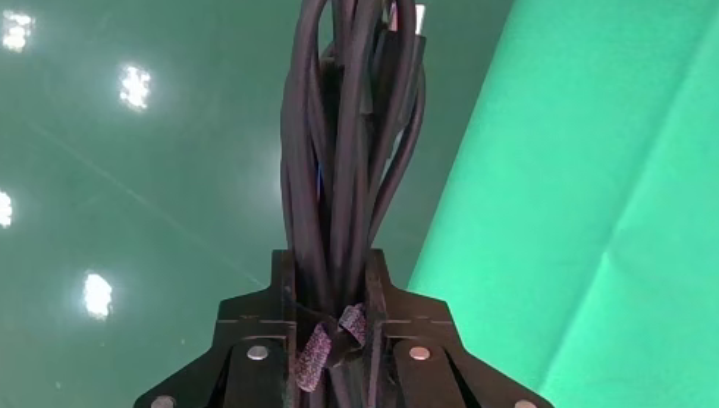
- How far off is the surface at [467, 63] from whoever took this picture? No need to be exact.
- 45 cm
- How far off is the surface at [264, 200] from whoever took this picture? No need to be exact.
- 56 cm
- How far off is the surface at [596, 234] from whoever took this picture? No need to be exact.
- 42 cm
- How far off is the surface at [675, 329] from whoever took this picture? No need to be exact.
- 40 cm
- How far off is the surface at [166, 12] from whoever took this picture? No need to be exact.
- 61 cm
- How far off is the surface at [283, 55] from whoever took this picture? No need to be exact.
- 53 cm
